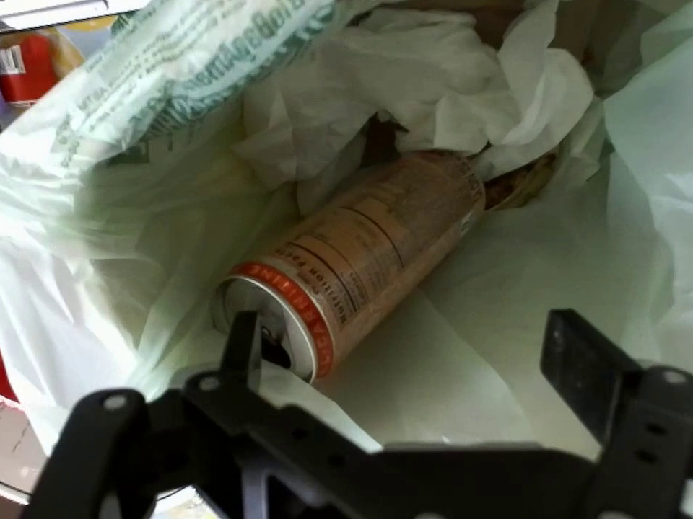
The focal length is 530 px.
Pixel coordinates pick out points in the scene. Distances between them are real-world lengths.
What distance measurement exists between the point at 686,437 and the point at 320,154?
0.21 m

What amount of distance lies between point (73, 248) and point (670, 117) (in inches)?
8.77

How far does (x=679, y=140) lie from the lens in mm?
205

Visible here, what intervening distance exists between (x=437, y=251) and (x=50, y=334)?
16.5 centimetres

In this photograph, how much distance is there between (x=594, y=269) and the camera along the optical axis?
0.26 meters

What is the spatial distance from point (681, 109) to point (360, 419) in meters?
0.17

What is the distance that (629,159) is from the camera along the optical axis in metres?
0.22

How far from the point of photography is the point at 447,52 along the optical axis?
0.26m

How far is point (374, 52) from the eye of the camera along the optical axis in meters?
0.24

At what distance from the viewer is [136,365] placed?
16.2 cm

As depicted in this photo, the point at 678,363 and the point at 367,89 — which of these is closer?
the point at 678,363

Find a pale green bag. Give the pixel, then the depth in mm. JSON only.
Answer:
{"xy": [115, 253], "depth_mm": 167}

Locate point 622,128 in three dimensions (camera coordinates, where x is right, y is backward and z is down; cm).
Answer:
(11.7, -23.7, -5.6)

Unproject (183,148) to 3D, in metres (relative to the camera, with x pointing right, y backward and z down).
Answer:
(-0.060, -0.191, -0.041)

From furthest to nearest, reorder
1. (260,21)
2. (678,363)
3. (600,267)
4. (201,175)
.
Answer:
(600,267) → (201,175) → (678,363) → (260,21)

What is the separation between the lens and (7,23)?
1.054 feet

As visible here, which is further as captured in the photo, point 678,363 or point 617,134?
point 617,134

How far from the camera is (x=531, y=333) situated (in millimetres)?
235
